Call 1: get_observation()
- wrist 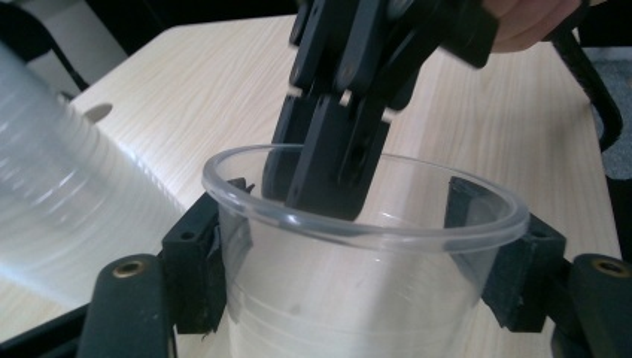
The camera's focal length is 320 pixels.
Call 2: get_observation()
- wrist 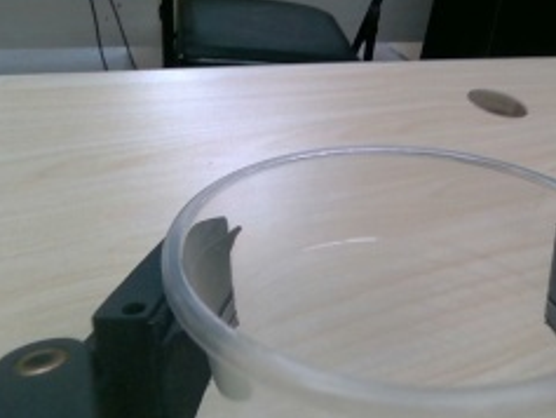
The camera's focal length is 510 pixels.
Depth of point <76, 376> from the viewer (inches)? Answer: approx. 2.5 inches
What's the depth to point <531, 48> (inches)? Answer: approx. 48.9 inches
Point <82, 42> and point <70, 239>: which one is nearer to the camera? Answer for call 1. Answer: point <70, 239>
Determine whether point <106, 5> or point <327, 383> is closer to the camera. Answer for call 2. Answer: point <327, 383>
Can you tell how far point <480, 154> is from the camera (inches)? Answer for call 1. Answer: approx. 8.9 inches
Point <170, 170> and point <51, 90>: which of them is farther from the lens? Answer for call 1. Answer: point <170, 170>
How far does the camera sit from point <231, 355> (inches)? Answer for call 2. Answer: approx. 2.5 inches
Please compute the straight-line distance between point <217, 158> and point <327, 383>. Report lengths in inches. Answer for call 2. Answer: approx. 9.1 inches
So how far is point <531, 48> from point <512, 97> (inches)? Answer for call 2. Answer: approx. 39.7 inches
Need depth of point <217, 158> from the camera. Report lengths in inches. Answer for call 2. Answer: approx. 11.1 inches
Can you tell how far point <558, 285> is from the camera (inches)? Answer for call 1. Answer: approx. 2.7 inches
